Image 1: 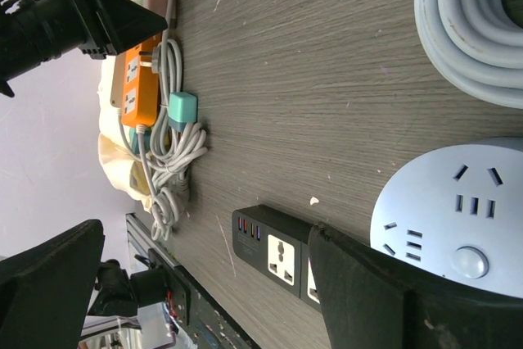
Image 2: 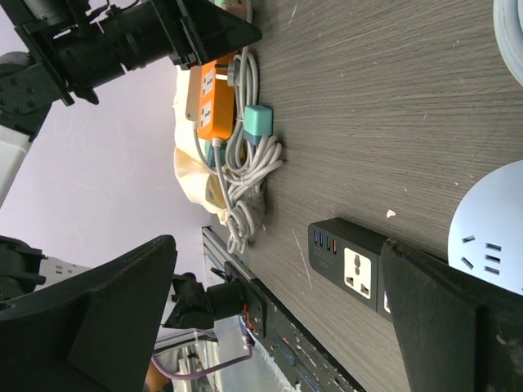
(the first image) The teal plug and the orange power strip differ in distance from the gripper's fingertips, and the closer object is the teal plug.
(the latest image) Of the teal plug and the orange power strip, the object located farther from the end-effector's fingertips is the orange power strip.
